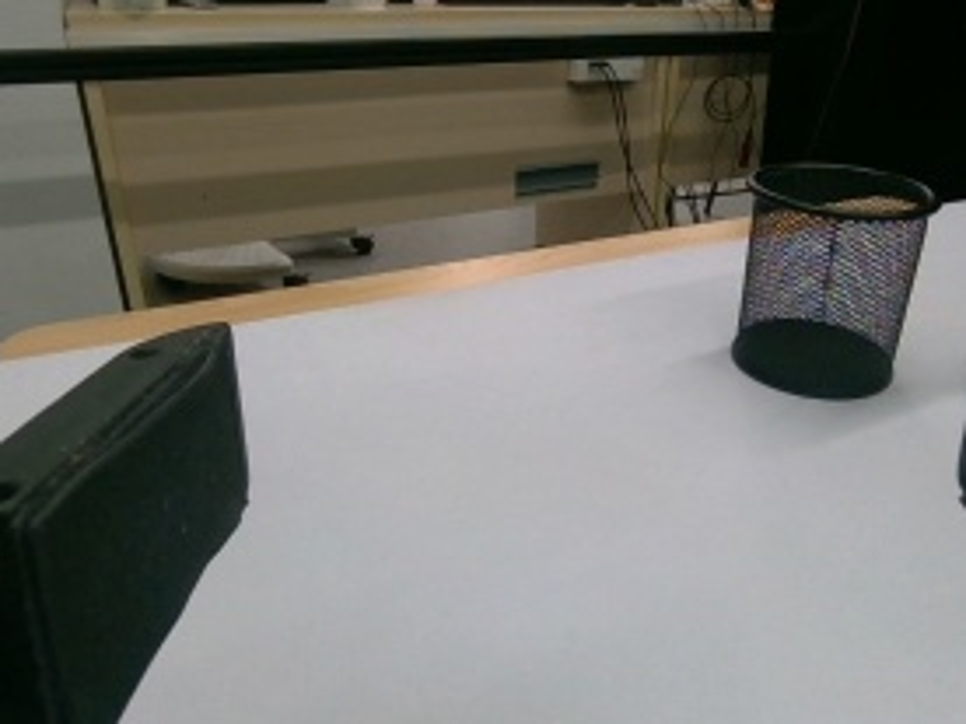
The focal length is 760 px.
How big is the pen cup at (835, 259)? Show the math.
Physical span ≈ 12.6 cm
Endpoints: (821, 398), (846, 165)
Apparent span = √((846 - 821)² + (398 - 165)²) = 234 px
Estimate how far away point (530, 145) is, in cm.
166.0
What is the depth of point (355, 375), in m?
0.388
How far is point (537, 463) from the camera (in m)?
0.320
